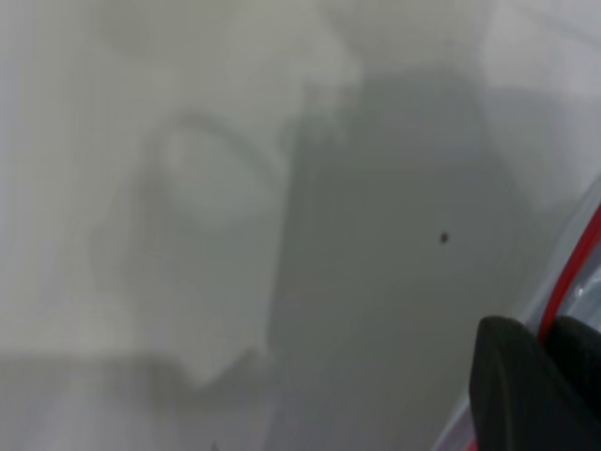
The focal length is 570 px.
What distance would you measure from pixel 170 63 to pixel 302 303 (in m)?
0.112

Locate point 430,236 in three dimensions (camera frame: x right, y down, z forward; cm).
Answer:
(5.8, 0.2, 27.1)

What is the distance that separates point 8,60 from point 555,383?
0.207m

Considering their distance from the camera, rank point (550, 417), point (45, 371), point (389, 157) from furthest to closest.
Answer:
point (389, 157)
point (45, 371)
point (550, 417)

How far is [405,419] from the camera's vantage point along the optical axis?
9.60 inches

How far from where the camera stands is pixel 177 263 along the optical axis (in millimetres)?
218

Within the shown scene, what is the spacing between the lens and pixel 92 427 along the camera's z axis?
194mm

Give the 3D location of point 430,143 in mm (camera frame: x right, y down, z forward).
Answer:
(61, -44, 284)

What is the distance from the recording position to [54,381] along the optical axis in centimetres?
19.3

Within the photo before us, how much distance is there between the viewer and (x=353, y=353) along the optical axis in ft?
0.789

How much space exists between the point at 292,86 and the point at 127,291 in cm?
11.7

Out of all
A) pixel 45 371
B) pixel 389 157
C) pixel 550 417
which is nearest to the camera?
pixel 550 417

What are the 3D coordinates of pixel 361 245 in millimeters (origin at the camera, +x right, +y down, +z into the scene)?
(24, 6, 254)

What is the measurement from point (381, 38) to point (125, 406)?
0.207 m

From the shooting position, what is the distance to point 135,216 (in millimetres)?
216

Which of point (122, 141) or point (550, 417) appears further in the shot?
point (122, 141)

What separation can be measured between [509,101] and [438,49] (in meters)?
0.050

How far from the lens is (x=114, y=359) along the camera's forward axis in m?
0.201

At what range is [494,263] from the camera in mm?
284

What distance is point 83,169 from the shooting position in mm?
212

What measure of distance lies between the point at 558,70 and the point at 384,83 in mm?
121

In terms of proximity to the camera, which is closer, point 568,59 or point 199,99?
point 199,99

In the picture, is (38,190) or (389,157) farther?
(389,157)
